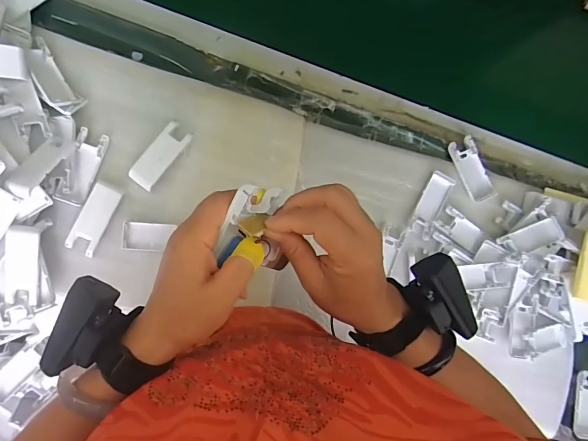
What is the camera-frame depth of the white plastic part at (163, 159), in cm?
55.4
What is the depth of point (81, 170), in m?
0.524
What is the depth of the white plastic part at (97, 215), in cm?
52.5
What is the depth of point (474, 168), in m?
0.613
